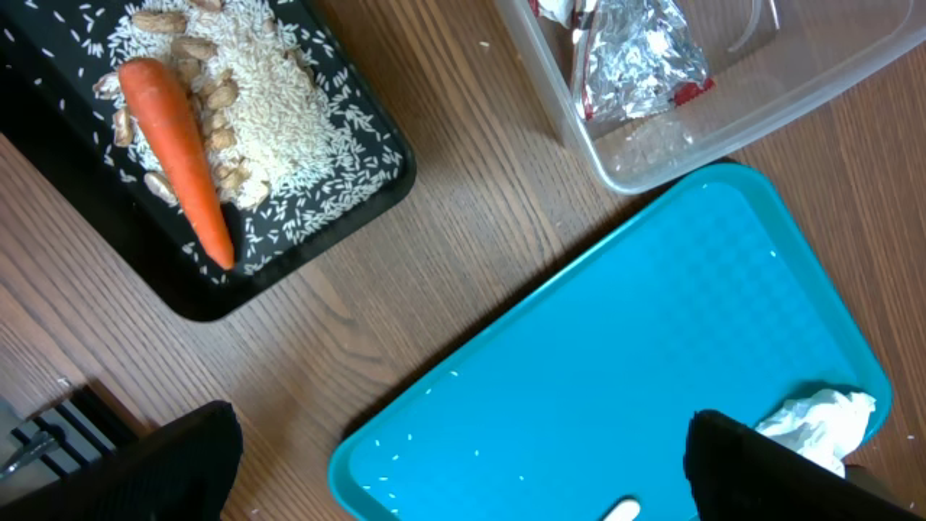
The gripper tips — how far from the black tray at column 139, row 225? A rough figure will do.
Answer:
308 mm
